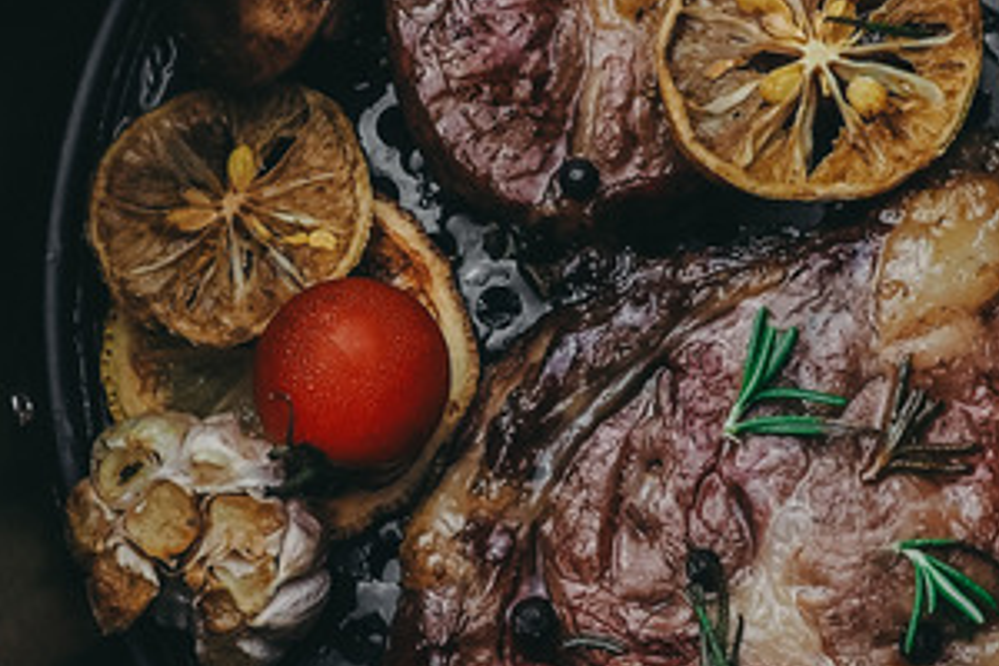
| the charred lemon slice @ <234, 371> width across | 2 inches. |
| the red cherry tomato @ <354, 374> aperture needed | 1 inch. |
